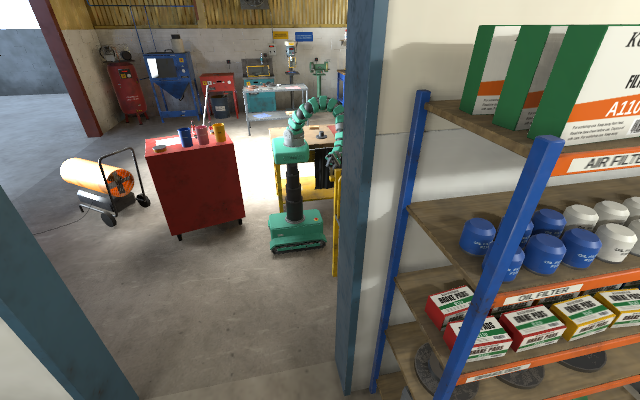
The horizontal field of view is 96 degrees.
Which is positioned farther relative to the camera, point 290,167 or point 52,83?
point 52,83

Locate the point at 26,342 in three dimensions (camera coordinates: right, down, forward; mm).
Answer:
(-1029, 500, 1013)

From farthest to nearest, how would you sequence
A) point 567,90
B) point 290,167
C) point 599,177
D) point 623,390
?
point 290,167
point 623,390
point 599,177
point 567,90

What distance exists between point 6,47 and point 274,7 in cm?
845.9

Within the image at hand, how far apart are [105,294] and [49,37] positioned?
4993 millimetres

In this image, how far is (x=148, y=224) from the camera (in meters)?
3.139

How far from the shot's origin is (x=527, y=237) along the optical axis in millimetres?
782

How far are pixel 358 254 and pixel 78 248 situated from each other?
3021mm

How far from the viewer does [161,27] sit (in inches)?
239.50

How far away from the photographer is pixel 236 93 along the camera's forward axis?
7.031 meters

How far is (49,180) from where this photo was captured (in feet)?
13.294

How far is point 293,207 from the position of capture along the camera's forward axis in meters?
2.652

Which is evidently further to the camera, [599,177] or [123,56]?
[123,56]

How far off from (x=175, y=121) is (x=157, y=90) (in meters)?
0.900

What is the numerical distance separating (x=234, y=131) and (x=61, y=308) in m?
5.132

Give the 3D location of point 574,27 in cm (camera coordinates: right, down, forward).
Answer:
(40.8, -27.6, 46.3)

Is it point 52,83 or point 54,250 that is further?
point 52,83

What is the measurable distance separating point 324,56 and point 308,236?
18.805 ft

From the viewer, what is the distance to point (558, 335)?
0.920 metres

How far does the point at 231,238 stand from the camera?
9.597 ft

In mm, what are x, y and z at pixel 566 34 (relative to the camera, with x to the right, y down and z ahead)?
(405, -272, 475)

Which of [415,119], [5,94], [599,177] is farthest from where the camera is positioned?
[5,94]

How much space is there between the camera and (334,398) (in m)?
1.666
